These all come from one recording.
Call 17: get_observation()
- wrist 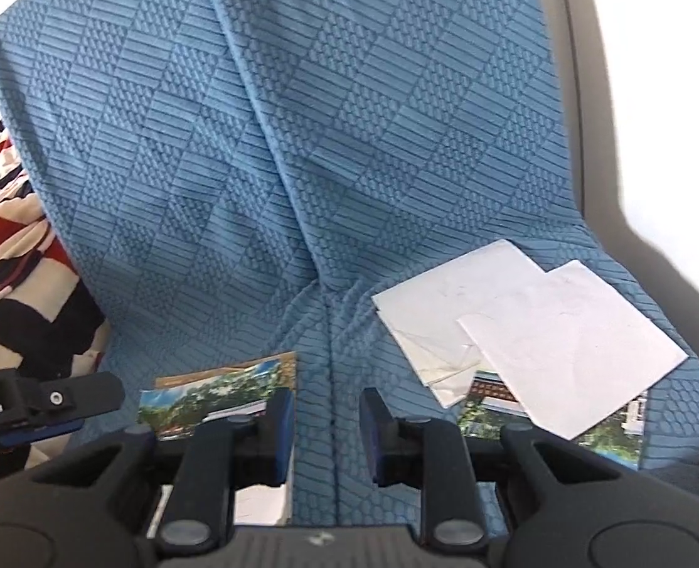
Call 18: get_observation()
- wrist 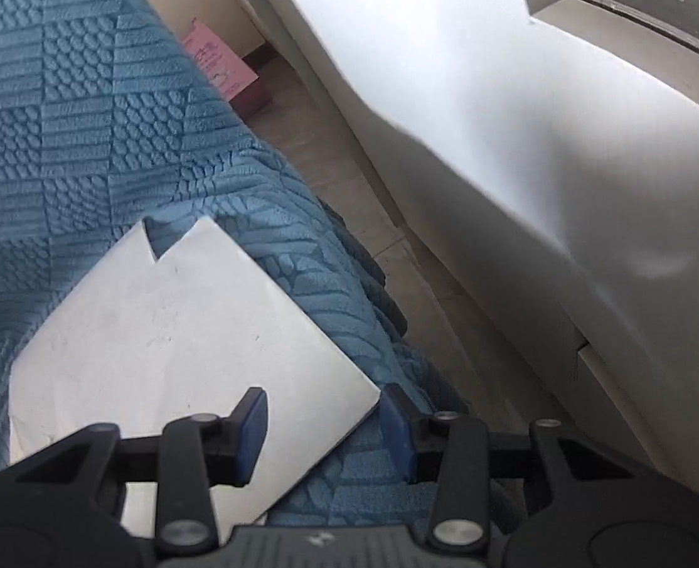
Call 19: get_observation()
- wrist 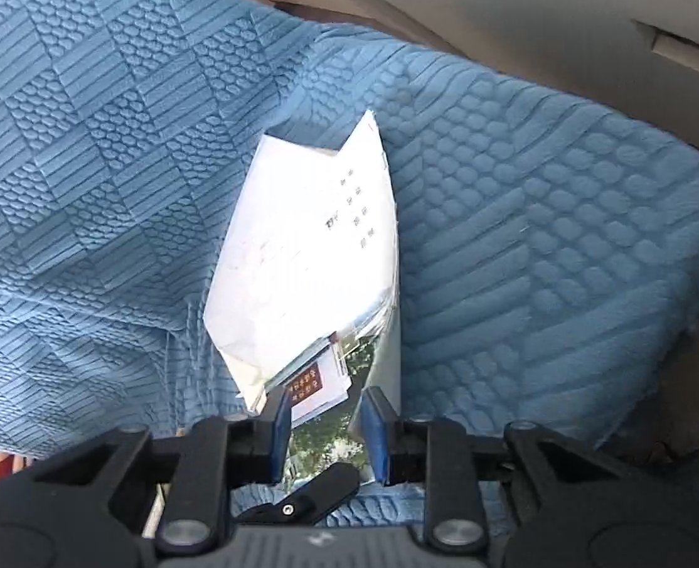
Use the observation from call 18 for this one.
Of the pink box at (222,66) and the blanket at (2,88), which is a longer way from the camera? the pink box
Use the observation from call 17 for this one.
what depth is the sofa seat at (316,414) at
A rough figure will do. 19 in
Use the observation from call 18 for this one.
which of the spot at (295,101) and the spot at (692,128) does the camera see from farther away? the spot at (295,101)
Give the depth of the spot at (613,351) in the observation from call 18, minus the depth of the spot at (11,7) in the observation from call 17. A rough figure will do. -7 in
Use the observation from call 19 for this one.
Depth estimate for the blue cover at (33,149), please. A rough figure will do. 12 in
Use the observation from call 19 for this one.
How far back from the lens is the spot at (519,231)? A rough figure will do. 7 in
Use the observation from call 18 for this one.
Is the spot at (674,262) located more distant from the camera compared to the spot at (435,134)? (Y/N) N
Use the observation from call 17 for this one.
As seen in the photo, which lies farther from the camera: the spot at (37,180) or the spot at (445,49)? the spot at (37,180)
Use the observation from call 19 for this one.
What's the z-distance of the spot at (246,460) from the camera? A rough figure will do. 3 in
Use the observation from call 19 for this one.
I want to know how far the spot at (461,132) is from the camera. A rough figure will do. 8 in
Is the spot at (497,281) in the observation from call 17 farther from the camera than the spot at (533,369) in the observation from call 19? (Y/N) Y
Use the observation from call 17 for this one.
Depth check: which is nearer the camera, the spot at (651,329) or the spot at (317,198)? the spot at (651,329)
